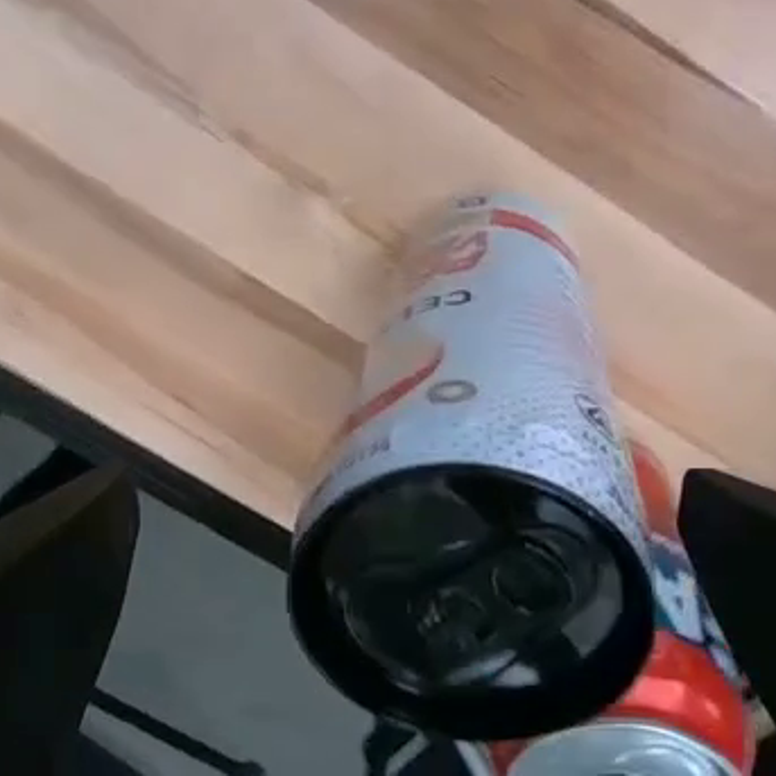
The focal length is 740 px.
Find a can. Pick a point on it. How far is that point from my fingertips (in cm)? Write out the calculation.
Where the fingertips would meet: pixel (428, 493), depth ≈ 10.9 cm
Can: pixel (471, 573), depth ≈ 10.6 cm
Ahead = object depth - fingertip depth = 10.6 - 10.9 = -0.3 cm
Right of the fingertips ≈ 0.6 cm
Down from the fingertips ≈ 1.1 cm
Straight-line distance = √(ahead² + right² + down²) = √((-0.3)² + 0.6² + 1.1²) = 1.3 cm
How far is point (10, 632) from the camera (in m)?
0.072
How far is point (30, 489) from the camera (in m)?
0.322
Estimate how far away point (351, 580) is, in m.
0.111
